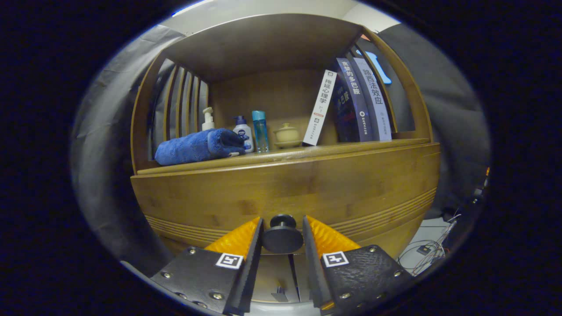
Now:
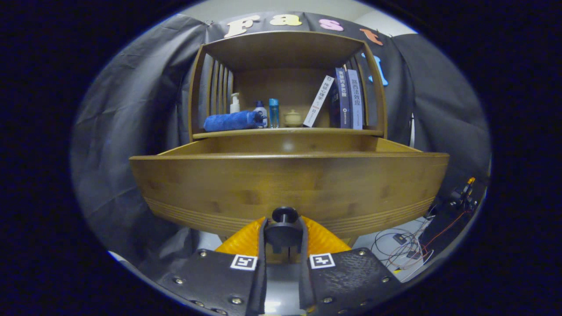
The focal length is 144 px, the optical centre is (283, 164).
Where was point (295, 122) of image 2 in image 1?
[291, 141]
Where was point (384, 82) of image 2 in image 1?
[388, 81]
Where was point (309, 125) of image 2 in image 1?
[312, 143]
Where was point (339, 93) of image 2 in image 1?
[349, 90]
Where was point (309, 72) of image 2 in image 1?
[303, 74]
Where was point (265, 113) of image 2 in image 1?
[248, 133]
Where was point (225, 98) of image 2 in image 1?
[195, 116]
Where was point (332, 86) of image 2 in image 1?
[337, 83]
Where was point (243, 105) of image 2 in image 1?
[220, 124]
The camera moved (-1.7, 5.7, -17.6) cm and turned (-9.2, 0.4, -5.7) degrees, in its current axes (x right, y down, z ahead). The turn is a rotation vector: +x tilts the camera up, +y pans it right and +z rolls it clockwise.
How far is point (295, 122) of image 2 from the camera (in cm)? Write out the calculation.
Same point in image 1: (291, 141)
Lens distortion: too large to triangulate
Depth ~ 55.2 cm
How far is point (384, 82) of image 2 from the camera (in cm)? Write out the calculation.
Same point in image 1: (388, 81)
Lens distortion: too large to triangulate
Depth ~ 59.1 cm
